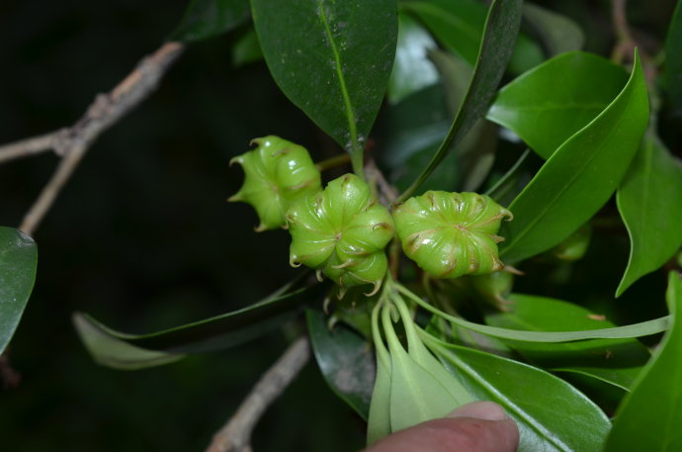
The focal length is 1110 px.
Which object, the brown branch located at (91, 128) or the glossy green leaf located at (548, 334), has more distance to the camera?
The brown branch

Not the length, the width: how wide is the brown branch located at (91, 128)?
0.6 cm

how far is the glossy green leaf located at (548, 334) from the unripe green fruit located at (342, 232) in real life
4.6 cm

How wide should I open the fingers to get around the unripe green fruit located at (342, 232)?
2.1 cm

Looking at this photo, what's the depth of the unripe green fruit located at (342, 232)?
22.3 cm

